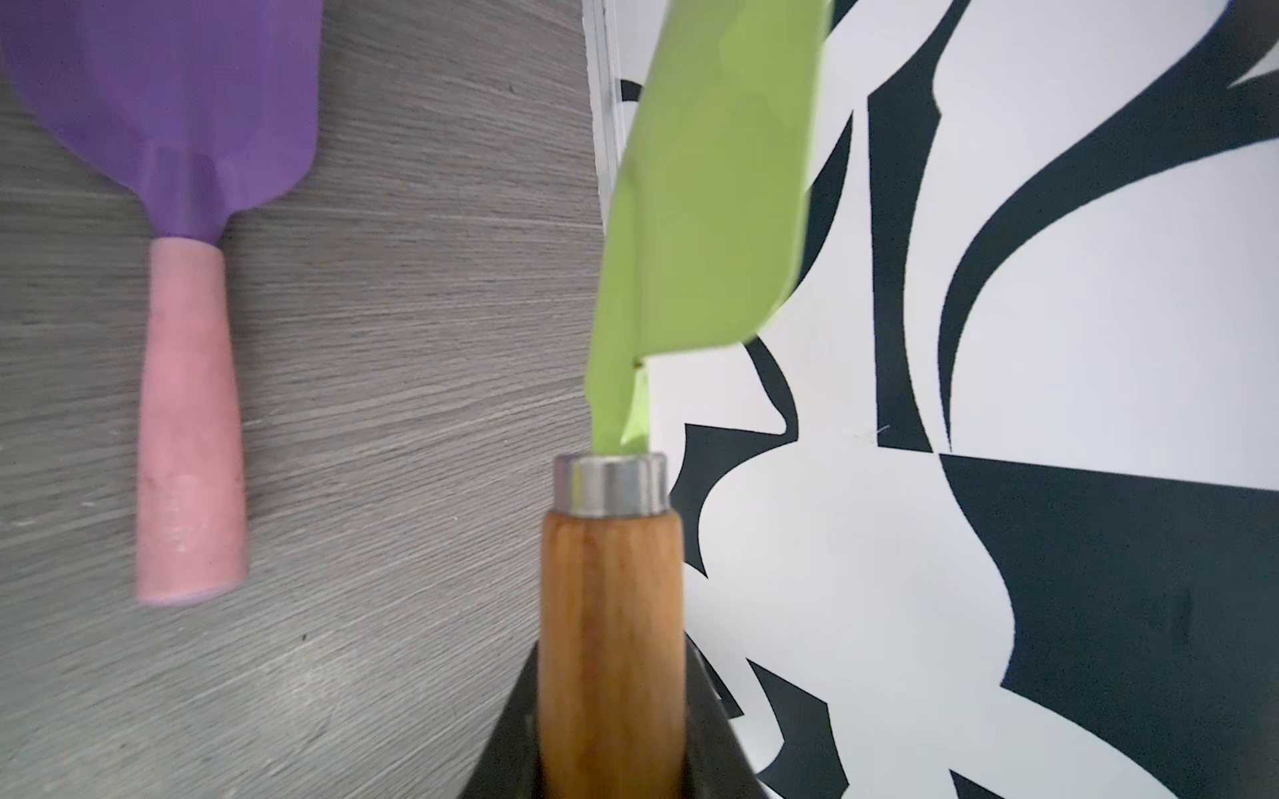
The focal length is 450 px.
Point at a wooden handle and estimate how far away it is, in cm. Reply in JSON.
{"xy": [583, 692], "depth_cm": 5.6}
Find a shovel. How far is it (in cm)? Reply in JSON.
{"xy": [175, 90], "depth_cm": 14.5}
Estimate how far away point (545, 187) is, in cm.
23.9
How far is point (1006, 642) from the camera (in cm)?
22.2
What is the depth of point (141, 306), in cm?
14.4
